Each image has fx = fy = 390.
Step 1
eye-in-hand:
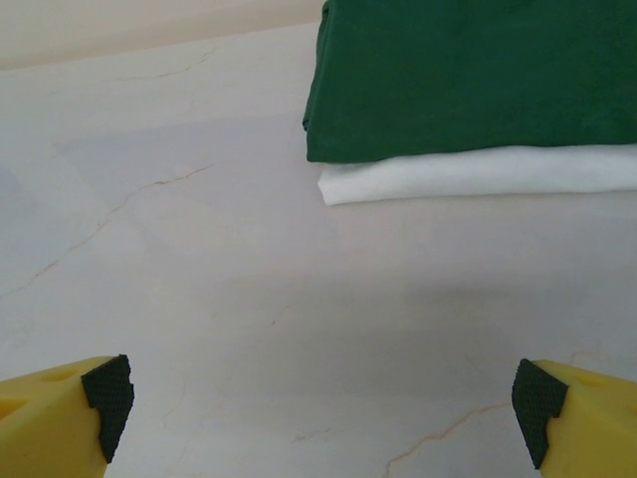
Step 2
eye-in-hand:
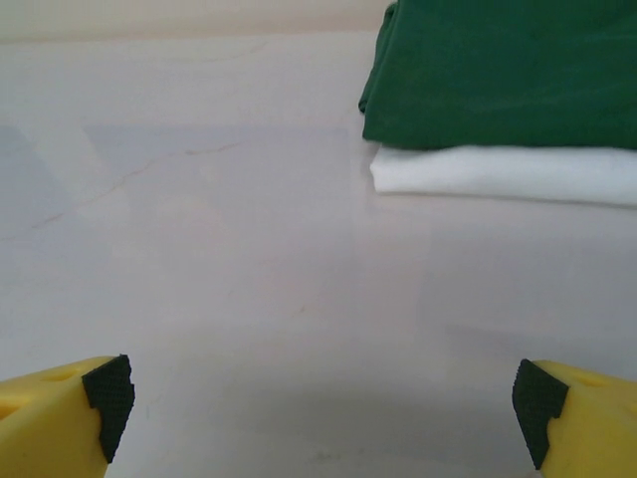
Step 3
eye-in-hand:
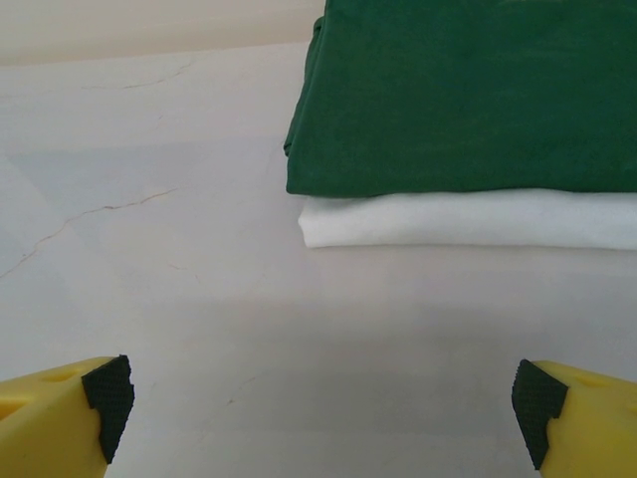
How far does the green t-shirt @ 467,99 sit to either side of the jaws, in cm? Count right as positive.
9.1
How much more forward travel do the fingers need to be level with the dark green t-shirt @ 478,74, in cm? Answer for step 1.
21.8
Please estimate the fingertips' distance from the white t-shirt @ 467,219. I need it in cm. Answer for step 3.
13.9
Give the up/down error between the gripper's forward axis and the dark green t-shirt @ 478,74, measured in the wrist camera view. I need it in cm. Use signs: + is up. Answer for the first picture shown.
5.4
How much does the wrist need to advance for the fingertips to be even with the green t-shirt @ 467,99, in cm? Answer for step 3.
18.7
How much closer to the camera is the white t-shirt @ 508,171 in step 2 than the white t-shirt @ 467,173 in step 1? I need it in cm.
3.2
